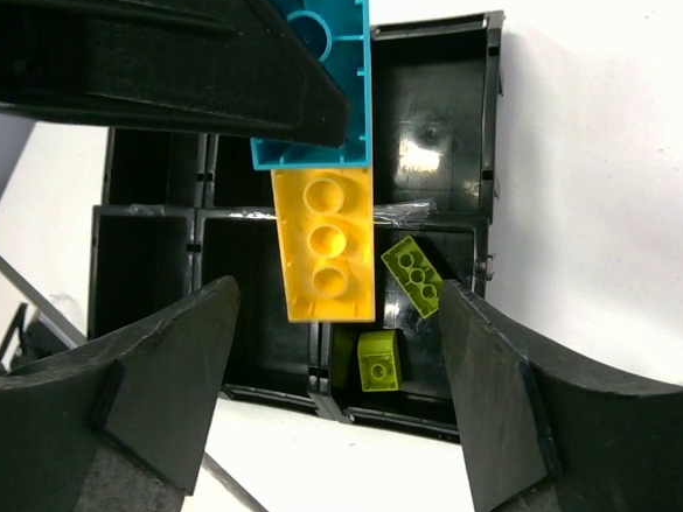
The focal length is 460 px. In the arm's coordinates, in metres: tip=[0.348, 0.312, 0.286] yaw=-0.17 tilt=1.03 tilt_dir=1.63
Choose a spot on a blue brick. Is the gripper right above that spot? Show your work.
Blue brick: pixel (319, 37)
Going straight down, the gripper lands at: (344, 288)
Offset right in the picture ≈ 0.012 m, after correcting for the viewing angle (in raw pixels, the point is left of the landing spot)
Offset up in the picture ≈ 0.062 m
Picture right, in the arm's axes = (cos(yaw), sin(yaw)) = (cos(-0.17), sin(-0.17)) = (0.986, -0.169)
Picture up, in the arm's axes = (-sin(yaw), cos(yaw)) = (0.169, 0.986)
Move = offset right * picture right + offset up * picture up = 0.012 * (0.986, -0.169) + 0.062 * (0.169, 0.986) = (0.022, 0.059) m
Target = tip + move = (0.348, 0.312) + (0.022, 0.059) = (0.370, 0.371) m
Distance to move = sqrt(0.022^2 + 0.059^2) = 0.063 m
Lined up (within 0.02 m)? 0.063 >= 0.02, so no
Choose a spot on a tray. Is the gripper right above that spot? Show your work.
Tray: pixel (437, 130)
Going straight down, the gripper lands at: (344, 288)
Offset right in the picture ≈ -0.013 m, after correcting for the viewing angle (in raw pixels, the point is right of the landing spot)
Offset up in the picture ≈ 0.139 m
Picture right, in the arm's axes = (cos(yaw), sin(yaw)) = (cos(-0.17), sin(-0.17)) = (0.986, -0.169)
Picture up, in the arm's axes = (-sin(yaw), cos(yaw)) = (0.169, 0.986)
Move = offset right * picture right + offset up * picture up = -0.013 * (0.986, -0.169) + 0.139 * (0.169, 0.986) = (0.011, 0.139) m
Target = tip + move = (0.348, 0.312) + (0.011, 0.139) = (0.359, 0.451) m
Distance to move = sqrt(0.011^2 + 0.139^2) = 0.139 m
Lined up (within 0.02 m)? 0.139 >= 0.02, so no
